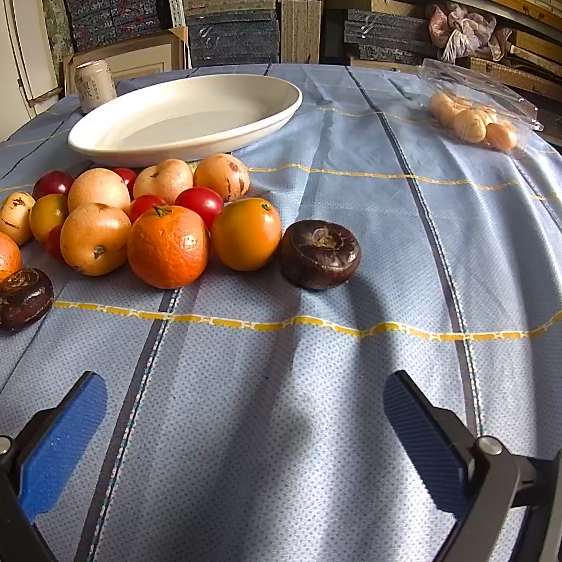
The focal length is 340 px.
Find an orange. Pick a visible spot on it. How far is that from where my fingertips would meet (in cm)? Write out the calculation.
Where the fingertips would meet: pixel (247, 372), depth ≈ 12.9 cm
Orange: pixel (168, 245), depth ≈ 16.3 cm
Forward = object depth - fingertip depth = 16.3 - 12.9 = 3.4 cm
Right of the fingertips ≈ -3.9 cm
Down from the fingertips ≈ -5.4 cm
Total distance = √(forward² + right² + down²) = √(3.4² + (-3.9)² + (-5.4)²) = 7.5 cm
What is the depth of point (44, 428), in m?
0.071
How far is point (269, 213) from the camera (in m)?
0.171
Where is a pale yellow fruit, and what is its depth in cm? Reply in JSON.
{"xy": [10, 217], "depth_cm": 20.5}
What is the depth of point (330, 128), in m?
0.328
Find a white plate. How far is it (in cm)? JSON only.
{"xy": [187, 119], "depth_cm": 37.1}
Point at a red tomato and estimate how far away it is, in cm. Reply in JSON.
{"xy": [201, 200], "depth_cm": 19.8}
